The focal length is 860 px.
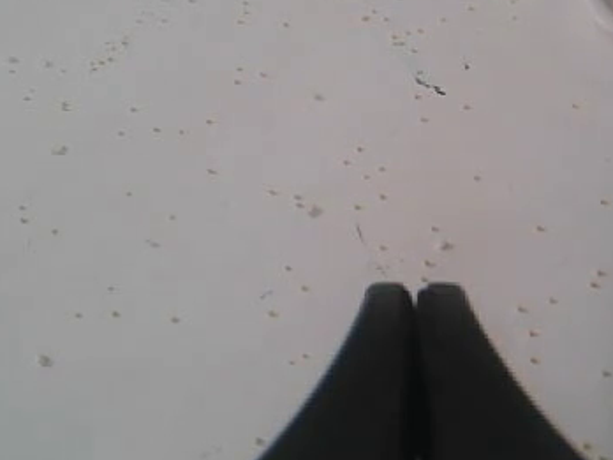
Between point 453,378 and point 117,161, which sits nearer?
point 453,378

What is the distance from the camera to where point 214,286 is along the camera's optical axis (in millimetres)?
283

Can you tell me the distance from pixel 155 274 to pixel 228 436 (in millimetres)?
62

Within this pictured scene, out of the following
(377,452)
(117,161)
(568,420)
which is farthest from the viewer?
(117,161)

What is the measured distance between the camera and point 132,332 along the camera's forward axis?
0.279 m

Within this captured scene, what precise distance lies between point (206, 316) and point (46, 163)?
0.316 feet

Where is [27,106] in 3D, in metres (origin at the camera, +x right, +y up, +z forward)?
(-0.108, 0.049, 0.349)

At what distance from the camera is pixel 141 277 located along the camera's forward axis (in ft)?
0.954

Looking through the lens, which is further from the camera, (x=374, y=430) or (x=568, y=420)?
(x=568, y=420)

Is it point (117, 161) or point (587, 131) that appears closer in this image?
point (587, 131)

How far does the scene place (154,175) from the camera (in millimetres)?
316

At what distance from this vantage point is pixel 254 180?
0.306 m

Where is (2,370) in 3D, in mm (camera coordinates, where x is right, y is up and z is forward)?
(-89, -41, 280)

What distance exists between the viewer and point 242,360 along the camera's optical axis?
26.7 centimetres

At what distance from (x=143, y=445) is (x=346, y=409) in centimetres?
18.2

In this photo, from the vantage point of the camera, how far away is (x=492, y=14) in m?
0.336

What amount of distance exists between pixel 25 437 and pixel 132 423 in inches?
1.19

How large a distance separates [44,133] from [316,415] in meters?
0.276

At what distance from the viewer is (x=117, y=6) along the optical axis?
378 mm

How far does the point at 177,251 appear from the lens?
0.294 metres

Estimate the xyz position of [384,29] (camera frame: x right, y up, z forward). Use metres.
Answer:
(0.031, 0.080, 0.341)

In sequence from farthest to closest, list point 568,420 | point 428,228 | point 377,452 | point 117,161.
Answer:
point 117,161 > point 428,228 > point 568,420 > point 377,452

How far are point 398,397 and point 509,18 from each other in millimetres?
273
